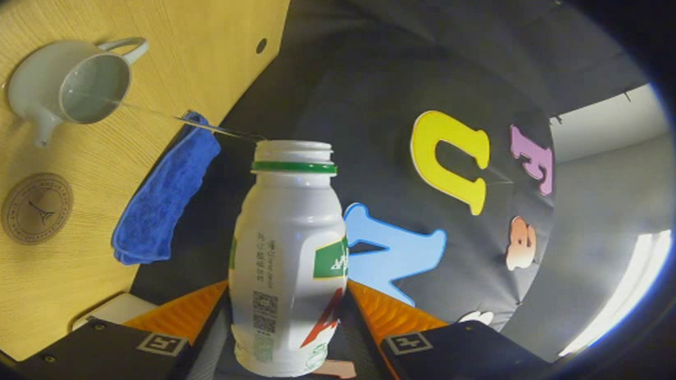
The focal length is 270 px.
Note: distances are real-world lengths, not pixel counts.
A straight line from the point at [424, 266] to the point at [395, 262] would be 75 mm long.
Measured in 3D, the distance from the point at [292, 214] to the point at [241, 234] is 26 mm.
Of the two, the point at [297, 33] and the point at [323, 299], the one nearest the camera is the point at [323, 299].
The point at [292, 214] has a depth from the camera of 103 mm.
